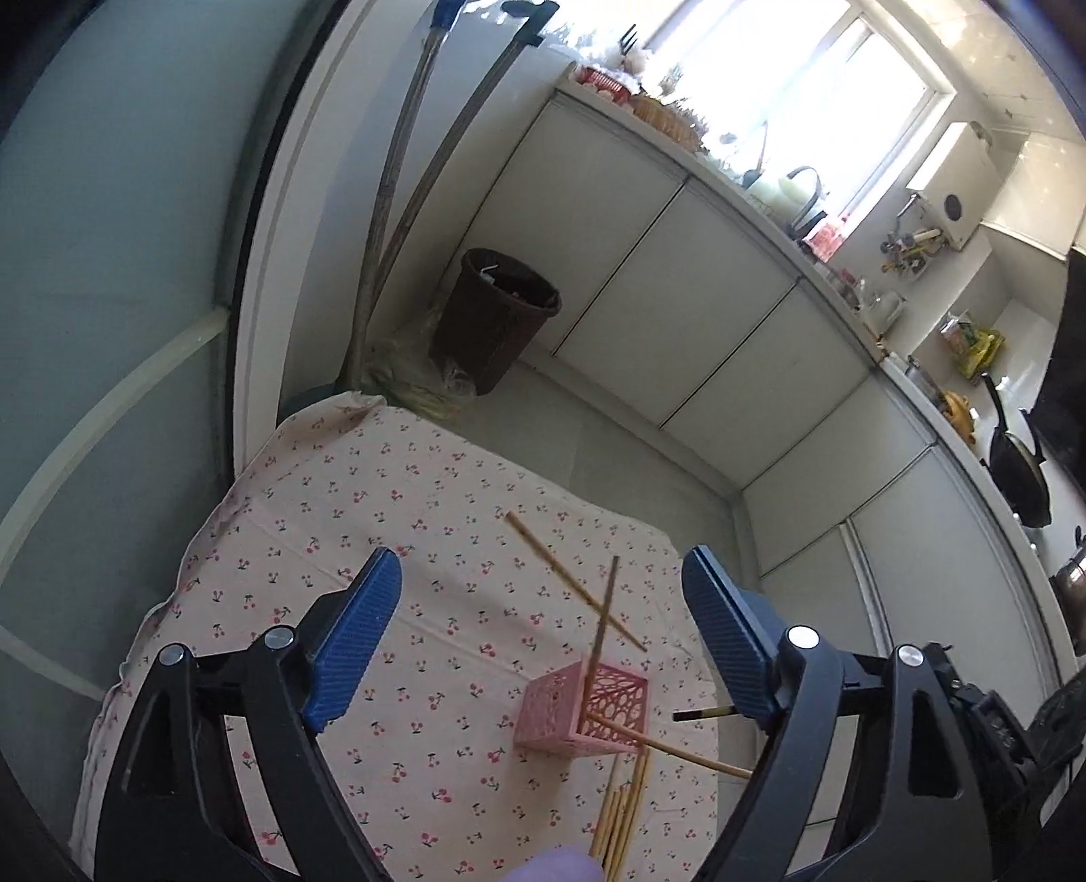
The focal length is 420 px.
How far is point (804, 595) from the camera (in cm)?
87.2
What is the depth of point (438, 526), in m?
0.43
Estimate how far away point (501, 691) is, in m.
0.35
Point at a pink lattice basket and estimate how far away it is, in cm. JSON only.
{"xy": [548, 712], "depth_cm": 30.1}
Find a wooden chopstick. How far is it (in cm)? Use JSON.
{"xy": [541, 549], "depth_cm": 47.4}
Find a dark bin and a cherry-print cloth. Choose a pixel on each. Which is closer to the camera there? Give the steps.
Dark bin: at (488, 323), depth ~ 87.9 cm
Cherry-print cloth: at (435, 782), depth ~ 25.3 cm
Compare the depths: 25.3 < 87.9
Closer to the camera: cherry-print cloth
